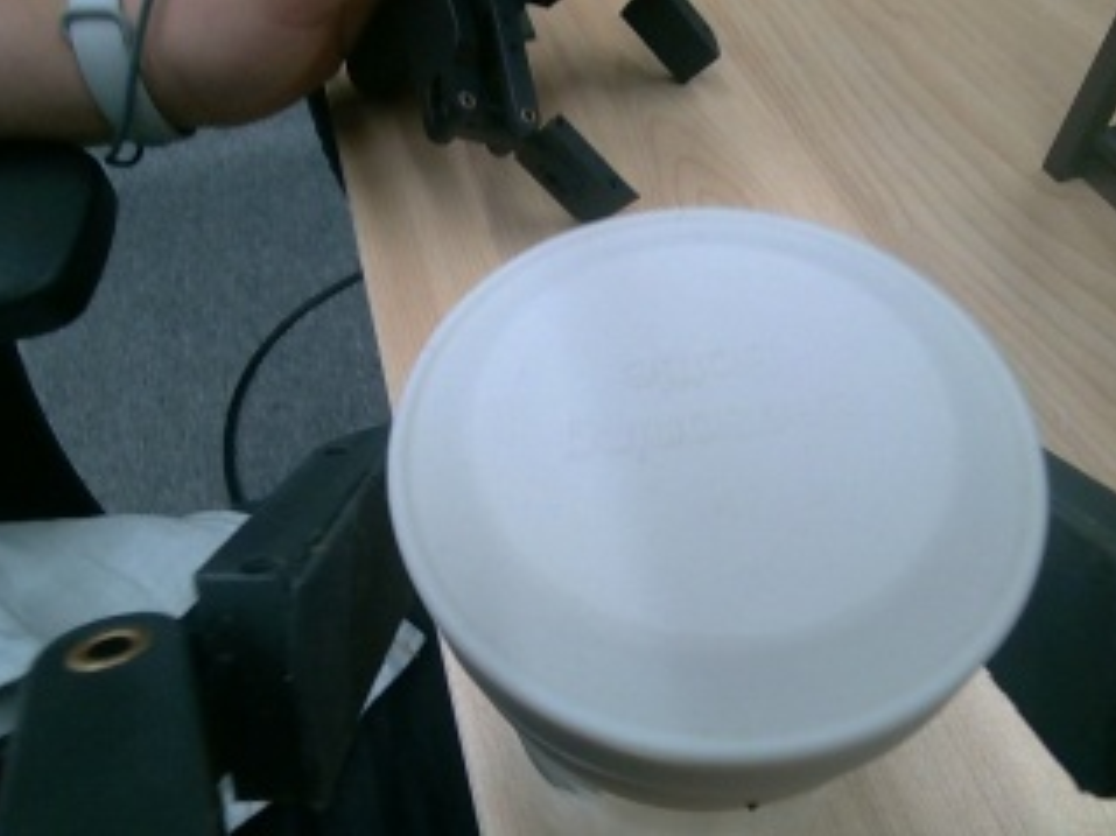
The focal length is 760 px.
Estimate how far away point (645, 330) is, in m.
0.080
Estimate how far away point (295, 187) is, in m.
1.155
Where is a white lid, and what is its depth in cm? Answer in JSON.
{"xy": [718, 484], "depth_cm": 6.9}
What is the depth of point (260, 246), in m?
1.091
